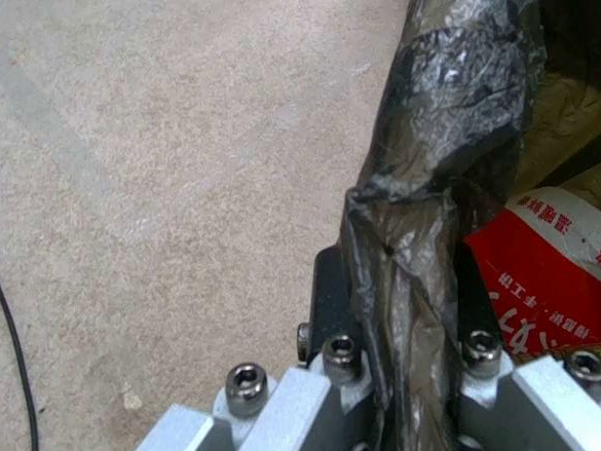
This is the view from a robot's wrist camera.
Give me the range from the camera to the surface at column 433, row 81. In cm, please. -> The camera is 12.0 cm from the surface at column 433, row 81.
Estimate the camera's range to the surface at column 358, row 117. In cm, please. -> The depth is 74.1 cm.
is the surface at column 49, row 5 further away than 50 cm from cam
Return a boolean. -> true
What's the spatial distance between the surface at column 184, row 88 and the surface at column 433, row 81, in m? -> My estimate is 0.760 m.
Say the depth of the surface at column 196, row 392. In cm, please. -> Somewhere near 52.6 cm.
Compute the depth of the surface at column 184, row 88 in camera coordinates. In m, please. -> Depth: 0.833 m.
